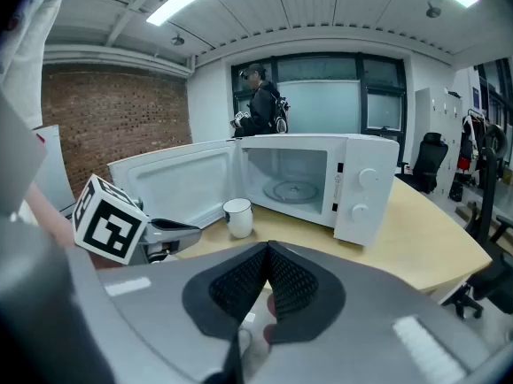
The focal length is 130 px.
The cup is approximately 7 cm in width.
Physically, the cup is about 11 cm in length.
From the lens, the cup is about 31 cm away.
